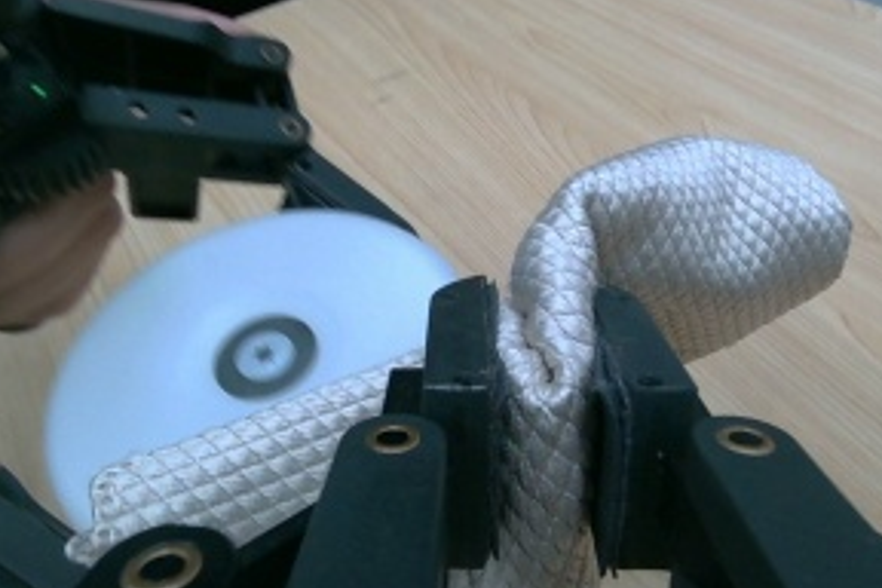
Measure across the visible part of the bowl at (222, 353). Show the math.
Real size ≈ 7.6 cm
Edge pixels: (48, 431), (413, 237)
Size in pixels = √((413 - 48)² + (431 - 237)²) = 413 px
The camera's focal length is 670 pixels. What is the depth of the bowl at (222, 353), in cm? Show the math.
Distance = focal length × real size / size in pixels = 670 × 7.6 / 413 = 12.3 cm
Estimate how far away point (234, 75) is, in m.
0.161
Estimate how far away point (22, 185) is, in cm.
13.7
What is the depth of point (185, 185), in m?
0.169
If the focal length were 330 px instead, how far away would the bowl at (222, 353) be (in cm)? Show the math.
Distance = focal length × real size / size in pixels = 330 × 7.6 / 413 = 6.1 cm
